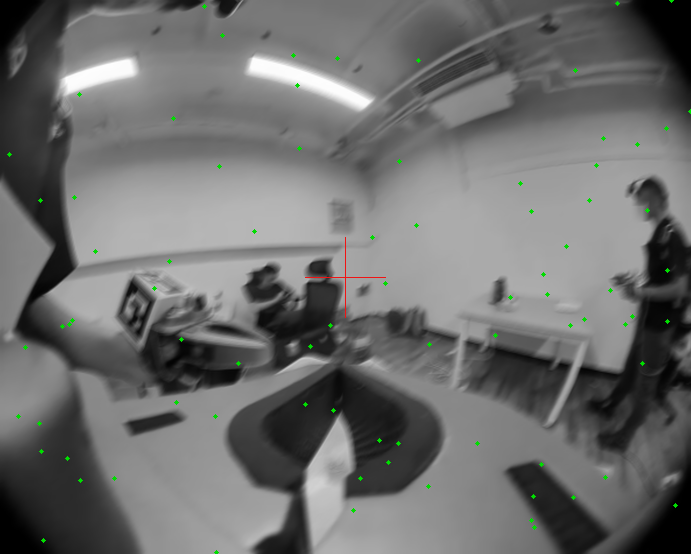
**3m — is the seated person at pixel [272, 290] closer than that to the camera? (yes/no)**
yes

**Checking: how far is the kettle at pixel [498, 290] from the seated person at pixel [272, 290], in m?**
2.45m

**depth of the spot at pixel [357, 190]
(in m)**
3.14m

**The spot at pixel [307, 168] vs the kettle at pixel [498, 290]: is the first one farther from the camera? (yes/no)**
yes

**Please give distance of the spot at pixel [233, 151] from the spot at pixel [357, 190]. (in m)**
2.18m

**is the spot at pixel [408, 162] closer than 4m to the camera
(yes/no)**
yes

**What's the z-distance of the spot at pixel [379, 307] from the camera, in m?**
3.37m

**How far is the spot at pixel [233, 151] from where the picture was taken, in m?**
1.95m

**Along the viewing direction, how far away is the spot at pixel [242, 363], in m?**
0.16m

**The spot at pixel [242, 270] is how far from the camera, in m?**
2.25m

